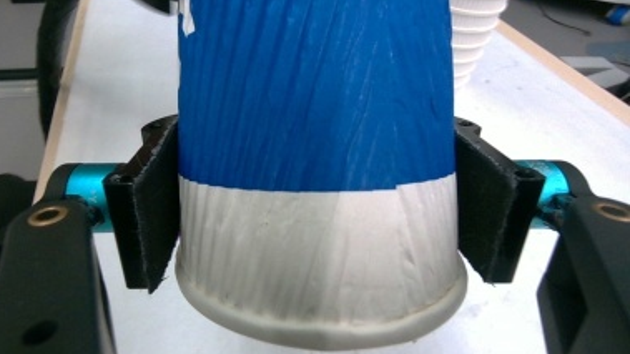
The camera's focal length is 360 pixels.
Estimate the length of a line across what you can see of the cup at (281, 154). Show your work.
Real span ≈ 6.2 cm
Edge pixels: (178, 154), (454, 154)
Apparent span = 454 - 178 = 276 px
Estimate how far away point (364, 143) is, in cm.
6.7
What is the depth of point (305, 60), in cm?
6.4
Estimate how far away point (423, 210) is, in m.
0.072
